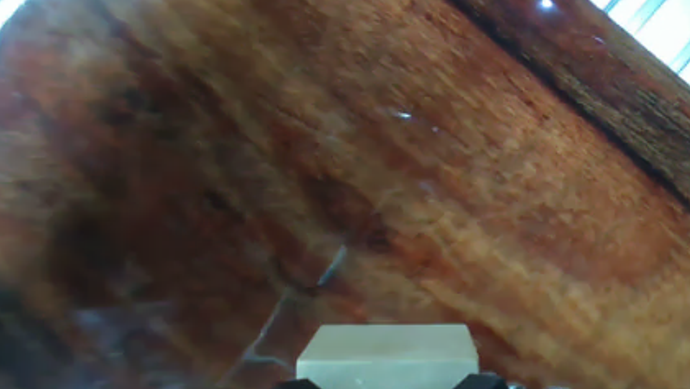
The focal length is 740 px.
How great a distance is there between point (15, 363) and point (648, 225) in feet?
1.463

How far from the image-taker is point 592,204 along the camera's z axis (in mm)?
495

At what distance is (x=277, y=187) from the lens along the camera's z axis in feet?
1.689

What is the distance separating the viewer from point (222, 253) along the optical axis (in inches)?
20.49

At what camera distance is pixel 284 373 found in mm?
520

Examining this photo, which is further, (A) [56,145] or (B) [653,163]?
(A) [56,145]

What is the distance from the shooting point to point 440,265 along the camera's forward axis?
0.507m

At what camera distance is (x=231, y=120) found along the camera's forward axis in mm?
515

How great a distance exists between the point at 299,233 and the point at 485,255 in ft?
0.425

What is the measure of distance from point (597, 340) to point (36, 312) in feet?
1.270

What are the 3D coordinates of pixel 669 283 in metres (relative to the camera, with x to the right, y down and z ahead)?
(0.221, 0.061, 0.493)

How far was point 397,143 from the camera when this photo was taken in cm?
50.5

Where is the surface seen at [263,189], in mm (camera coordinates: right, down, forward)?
(-56, -3, 516)

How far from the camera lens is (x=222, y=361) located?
0.524 m

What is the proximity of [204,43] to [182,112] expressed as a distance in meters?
0.049

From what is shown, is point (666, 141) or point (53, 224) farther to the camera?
point (53, 224)

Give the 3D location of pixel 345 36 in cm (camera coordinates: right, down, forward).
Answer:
(0.0, -10.7, 50.5)

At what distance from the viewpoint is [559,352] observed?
0.502 m

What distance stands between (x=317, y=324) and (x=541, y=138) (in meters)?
0.200

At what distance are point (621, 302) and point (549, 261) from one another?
5.7 cm
